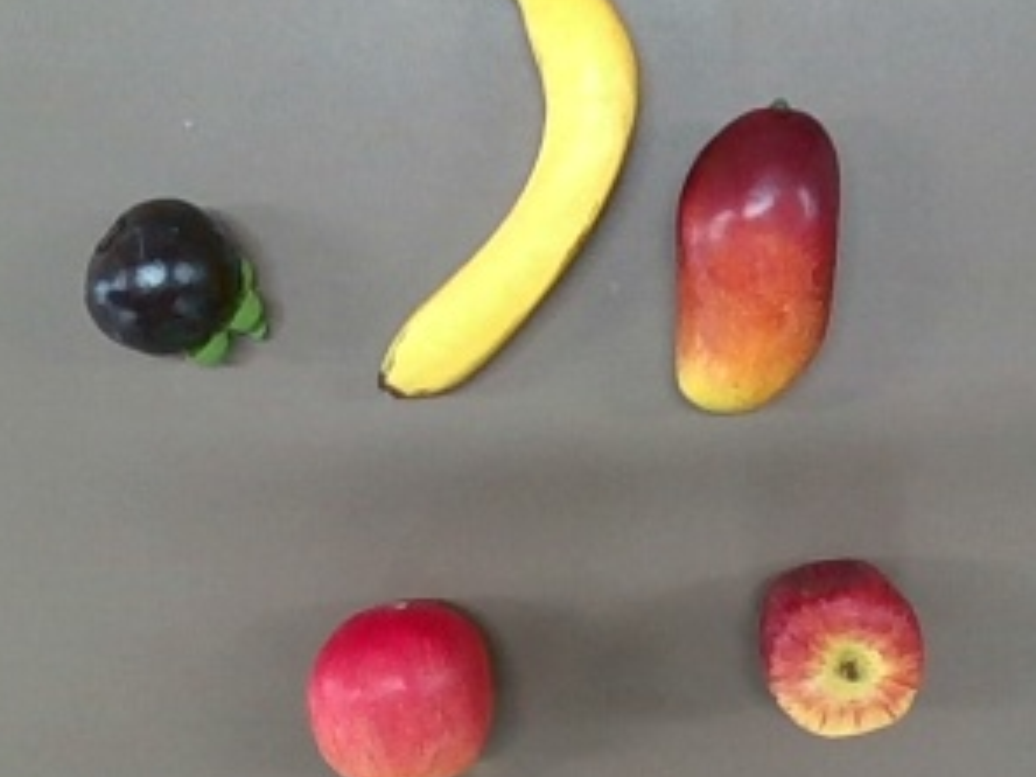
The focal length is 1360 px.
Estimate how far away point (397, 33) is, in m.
0.555
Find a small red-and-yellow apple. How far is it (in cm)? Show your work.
Pixel: (845, 645)
Opposite edges: (832, 560), (852, 737)
Size in pixels = sqrt((852 - 832)^2 + (737 - 560)^2) = 178 px
True size ≈ 7.1 cm
Distance = focal length * true size / size in pixels = 1360 * 7.1 / 178 = 54.2 cm
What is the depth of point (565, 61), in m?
0.528
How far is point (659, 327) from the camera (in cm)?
57.4
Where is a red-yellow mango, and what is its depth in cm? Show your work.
Pixel: (754, 260)
Opposite edges: (752, 408), (761, 111)
Size in pixels = sqrt((761 - 752)^2 + (408 - 111)^2) = 297 px
True size ≈ 11.5 cm
Distance = focal length * true size / size in pixels = 1360 * 11.5 / 297 = 52.7 cm
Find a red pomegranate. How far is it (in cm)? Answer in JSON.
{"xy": [404, 698], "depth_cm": 54.0}
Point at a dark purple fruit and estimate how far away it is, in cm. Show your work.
Pixel: (166, 281)
Opposite edges: (85, 278), (243, 278)
Size in pixels = 243 - 85 = 158 px
True size ≈ 6.1 cm
Distance = focal length * true size / size in pixels = 1360 * 6.1 / 158 = 52.5 cm
